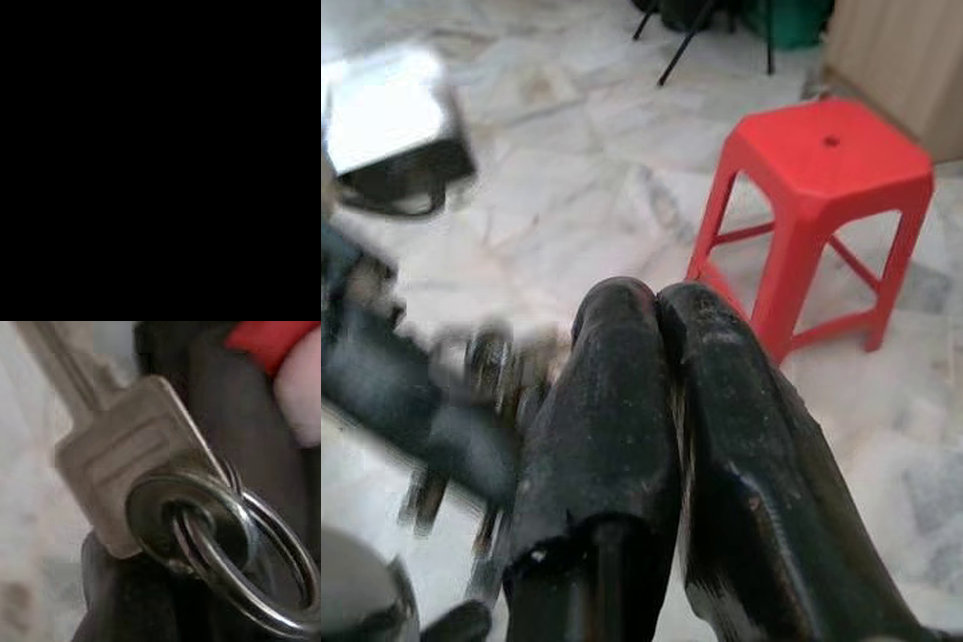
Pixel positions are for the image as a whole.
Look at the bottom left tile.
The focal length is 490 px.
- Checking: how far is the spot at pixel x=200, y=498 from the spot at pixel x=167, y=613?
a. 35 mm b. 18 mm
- b
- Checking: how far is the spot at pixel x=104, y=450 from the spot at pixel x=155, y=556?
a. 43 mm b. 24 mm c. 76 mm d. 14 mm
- b
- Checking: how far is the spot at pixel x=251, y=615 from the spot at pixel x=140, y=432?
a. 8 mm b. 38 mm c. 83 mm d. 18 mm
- b
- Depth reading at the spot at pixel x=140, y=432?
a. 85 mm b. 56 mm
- a
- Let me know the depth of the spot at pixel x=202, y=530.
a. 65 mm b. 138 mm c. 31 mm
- a
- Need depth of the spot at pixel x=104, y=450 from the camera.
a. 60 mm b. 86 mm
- b
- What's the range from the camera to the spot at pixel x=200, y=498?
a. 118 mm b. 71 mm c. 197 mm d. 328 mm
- b
